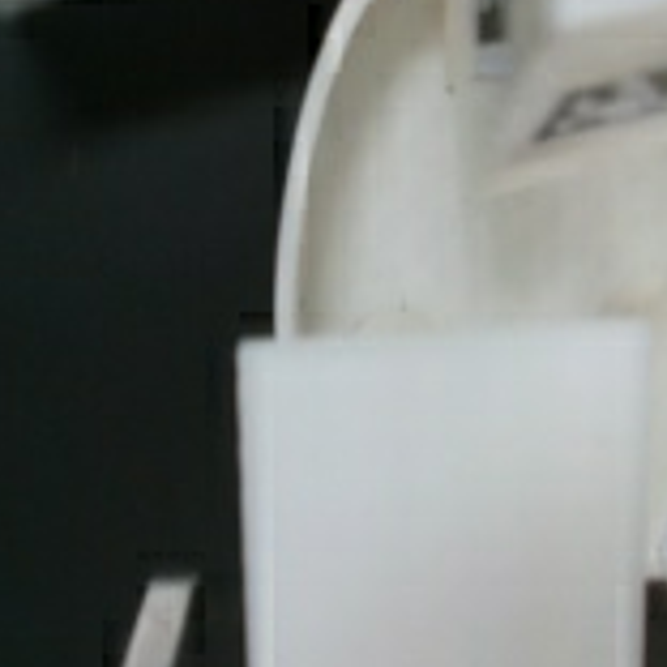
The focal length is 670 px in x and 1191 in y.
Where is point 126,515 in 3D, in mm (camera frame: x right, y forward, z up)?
(-48, 163, -24)

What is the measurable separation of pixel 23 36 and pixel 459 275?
0.322ft

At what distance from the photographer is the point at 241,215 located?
15.4 centimetres

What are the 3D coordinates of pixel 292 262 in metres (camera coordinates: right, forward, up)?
(-0.007, 0.124, 0.007)

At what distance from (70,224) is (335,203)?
6.0 centimetres

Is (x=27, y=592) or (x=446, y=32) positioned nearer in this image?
(x=446, y=32)

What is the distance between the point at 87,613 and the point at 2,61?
73 mm

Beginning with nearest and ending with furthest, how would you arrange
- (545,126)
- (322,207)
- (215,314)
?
(545,126) < (322,207) < (215,314)

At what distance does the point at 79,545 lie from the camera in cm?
16.4

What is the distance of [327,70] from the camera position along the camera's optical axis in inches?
4.76

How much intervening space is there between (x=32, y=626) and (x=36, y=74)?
72 mm

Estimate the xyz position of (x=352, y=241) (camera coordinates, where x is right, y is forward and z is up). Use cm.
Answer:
(0.4, 14.3, 1.1)

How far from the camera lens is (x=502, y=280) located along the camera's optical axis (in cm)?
14.5

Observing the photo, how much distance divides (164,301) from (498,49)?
0.301ft

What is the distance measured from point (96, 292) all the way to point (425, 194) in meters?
0.07

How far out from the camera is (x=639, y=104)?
0.316ft

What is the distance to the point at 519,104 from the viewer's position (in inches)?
3.26

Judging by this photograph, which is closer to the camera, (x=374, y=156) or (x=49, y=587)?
(x=374, y=156)

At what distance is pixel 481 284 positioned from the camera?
14.5 centimetres

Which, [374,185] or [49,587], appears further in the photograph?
[49,587]

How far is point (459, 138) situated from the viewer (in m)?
0.14

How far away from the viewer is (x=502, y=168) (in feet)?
0.35

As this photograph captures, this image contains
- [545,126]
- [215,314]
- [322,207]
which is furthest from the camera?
[215,314]
